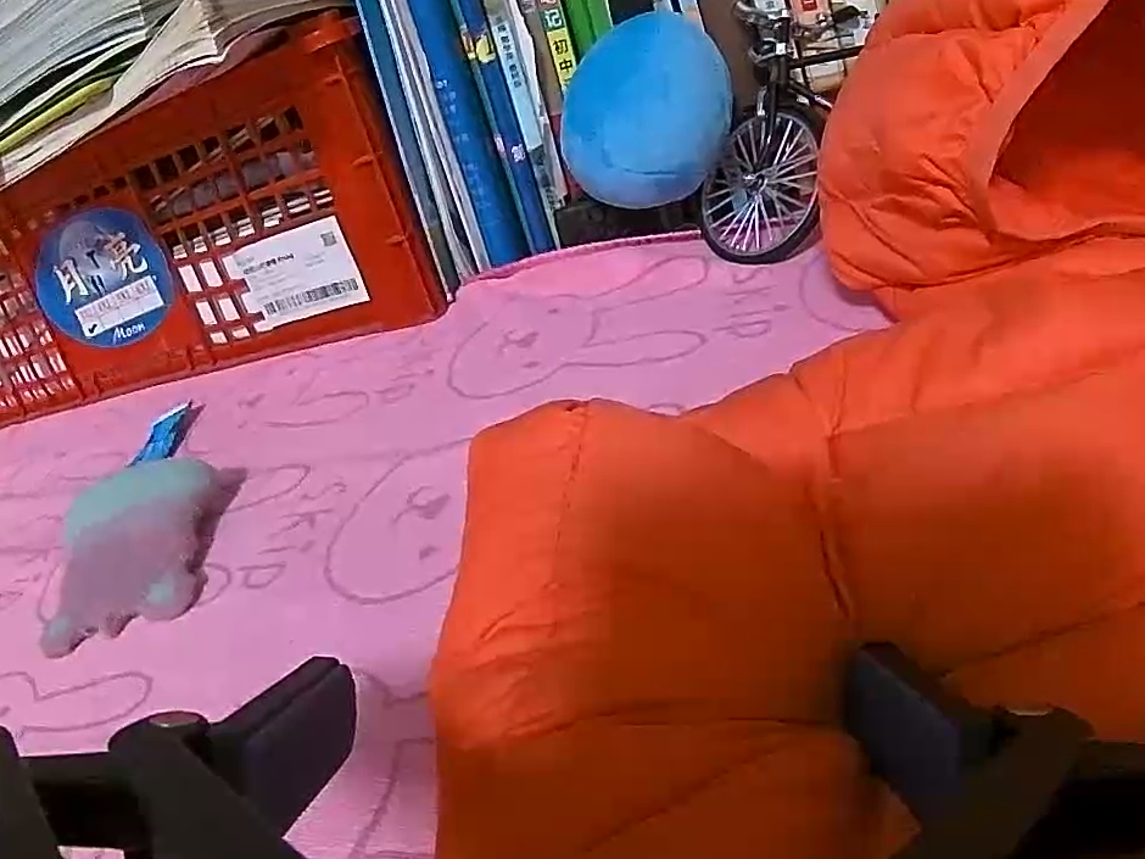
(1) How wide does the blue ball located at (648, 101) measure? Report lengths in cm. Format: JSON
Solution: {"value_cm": 6.2}
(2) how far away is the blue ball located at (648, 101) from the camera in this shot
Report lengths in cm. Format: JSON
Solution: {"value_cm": 31.2}
